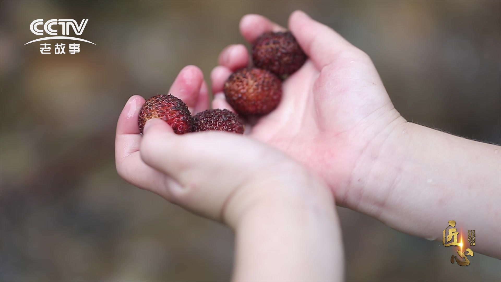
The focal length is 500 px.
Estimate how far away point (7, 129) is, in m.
0.299
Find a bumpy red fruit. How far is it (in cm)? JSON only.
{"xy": [253, 91], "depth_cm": 22.4}
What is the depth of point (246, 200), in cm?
15.3
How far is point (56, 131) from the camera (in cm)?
30.5
